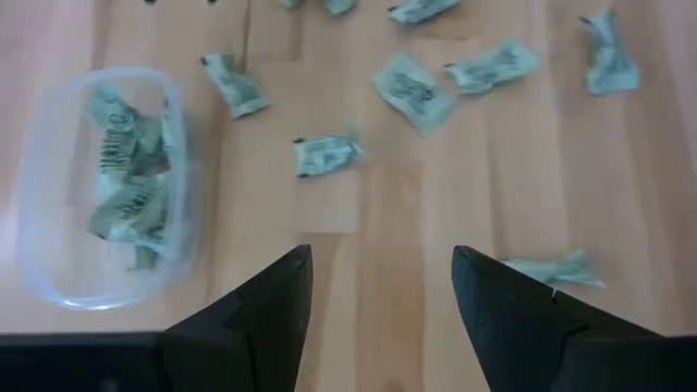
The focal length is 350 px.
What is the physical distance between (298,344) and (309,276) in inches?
0.72

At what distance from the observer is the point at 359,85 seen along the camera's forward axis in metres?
0.252

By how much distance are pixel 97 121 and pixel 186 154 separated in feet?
0.184

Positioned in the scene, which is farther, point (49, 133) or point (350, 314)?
point (49, 133)

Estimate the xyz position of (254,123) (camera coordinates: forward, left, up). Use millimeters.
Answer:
(255, 70, 55)

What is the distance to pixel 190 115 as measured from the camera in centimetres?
26.2

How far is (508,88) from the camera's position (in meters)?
0.240

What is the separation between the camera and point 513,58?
0.238 metres

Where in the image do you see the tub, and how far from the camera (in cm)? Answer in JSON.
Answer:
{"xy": [104, 186], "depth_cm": 22.0}

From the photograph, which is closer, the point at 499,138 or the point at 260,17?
the point at 499,138

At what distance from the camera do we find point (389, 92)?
24.6 centimetres

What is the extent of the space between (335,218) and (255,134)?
85 mm

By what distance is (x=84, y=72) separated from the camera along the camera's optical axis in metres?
0.279

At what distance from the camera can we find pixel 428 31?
25.5 cm

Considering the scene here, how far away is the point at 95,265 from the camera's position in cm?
24.5

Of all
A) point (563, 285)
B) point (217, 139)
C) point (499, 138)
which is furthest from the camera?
point (217, 139)

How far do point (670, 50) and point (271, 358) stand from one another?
0.312m

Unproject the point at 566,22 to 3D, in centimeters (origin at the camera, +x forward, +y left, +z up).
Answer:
(24.6, -15.2, 12.5)
